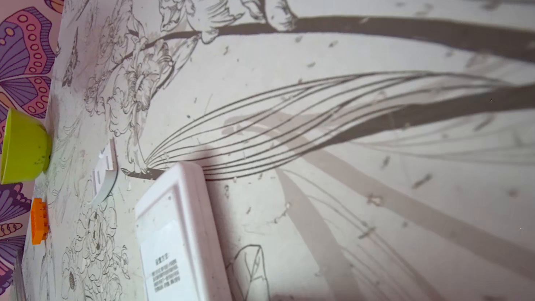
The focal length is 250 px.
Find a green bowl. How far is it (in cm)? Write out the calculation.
Pixel: (27, 144)
Edges: (22, 181), (31, 116)
Size in the image = √((31 − 22)² + (181 − 116)²) = 66 px
Actual size ≈ 9.6 cm
Distance from the camera = focal length × actual size / size in the image = 250 × 9.6 / 66 = 36.4 cm
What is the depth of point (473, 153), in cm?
6.1
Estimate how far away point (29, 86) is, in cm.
48.3
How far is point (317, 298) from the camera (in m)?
0.084
